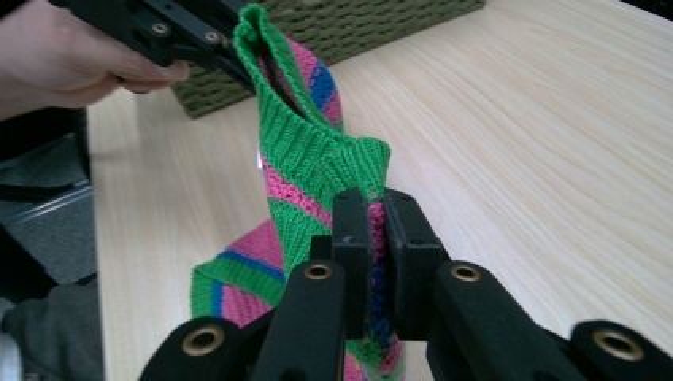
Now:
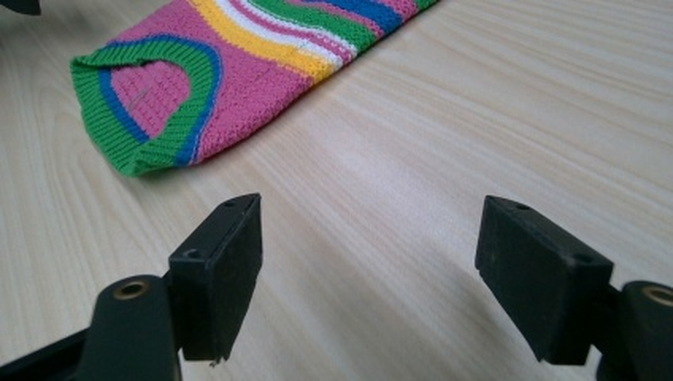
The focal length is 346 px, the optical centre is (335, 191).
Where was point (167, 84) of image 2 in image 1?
hidden
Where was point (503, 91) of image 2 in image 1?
out of view
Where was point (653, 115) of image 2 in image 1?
out of view
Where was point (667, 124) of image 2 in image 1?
out of view
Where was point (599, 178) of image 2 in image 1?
out of view
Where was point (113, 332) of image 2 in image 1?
on the gripper
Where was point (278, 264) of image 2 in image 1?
out of view
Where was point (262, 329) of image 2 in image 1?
out of view
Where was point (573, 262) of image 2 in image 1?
on the gripper
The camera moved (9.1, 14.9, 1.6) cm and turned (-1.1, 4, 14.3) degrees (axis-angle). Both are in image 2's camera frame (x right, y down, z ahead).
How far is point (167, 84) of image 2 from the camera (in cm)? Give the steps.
Match in image 1: hidden, so can't triangulate
Estimated depth ~ 20.6 cm
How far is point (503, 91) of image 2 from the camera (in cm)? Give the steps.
Match in image 1: out of view, so can't triangulate
Estimated depth ~ 15.3 cm
